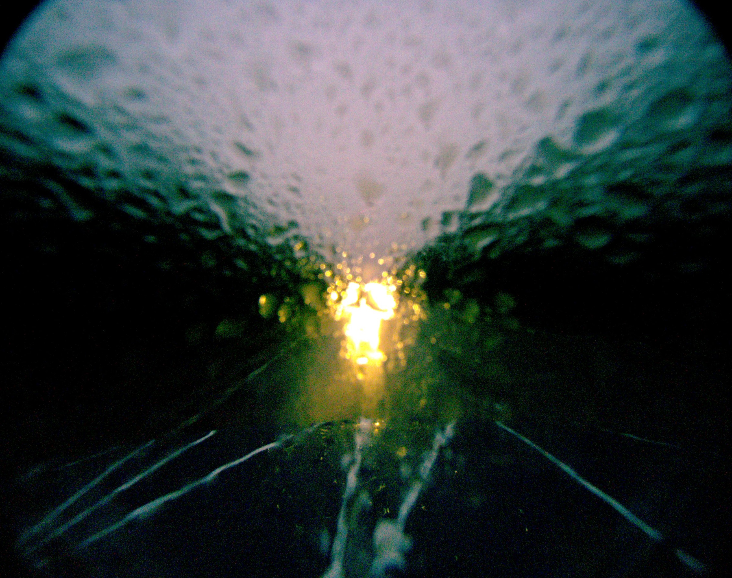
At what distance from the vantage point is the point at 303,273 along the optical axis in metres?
30.2

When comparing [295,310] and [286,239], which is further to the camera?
[286,239]

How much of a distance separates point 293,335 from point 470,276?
21082 mm

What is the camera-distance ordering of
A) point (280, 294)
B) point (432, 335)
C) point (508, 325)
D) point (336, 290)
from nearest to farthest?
point (432, 335), point (508, 325), point (280, 294), point (336, 290)

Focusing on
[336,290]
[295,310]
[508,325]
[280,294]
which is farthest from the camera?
[336,290]

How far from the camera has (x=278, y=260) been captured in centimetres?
2918

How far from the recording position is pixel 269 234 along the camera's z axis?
4810 centimetres

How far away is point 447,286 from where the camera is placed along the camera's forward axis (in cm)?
3570

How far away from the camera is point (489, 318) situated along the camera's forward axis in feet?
40.6

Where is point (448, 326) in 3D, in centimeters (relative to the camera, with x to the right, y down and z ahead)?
(333, 144, 1053)

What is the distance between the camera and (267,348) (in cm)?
759

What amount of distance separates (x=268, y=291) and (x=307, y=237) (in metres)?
47.9

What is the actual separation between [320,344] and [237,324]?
8415mm

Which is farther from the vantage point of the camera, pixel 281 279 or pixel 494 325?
pixel 281 279

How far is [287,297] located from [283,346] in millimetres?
17149

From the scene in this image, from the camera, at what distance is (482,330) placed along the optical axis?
944 cm

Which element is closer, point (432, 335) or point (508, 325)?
point (432, 335)

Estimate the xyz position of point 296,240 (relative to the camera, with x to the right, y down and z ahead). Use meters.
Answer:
(-18.75, -13.69, 67.91)

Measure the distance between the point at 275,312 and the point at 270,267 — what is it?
10874 mm

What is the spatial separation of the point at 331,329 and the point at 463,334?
16.9ft

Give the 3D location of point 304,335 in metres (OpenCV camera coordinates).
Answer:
(-2.33, 1.59, 9.50)

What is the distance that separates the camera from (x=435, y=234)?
38.5 metres

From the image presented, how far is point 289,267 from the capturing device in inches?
1075
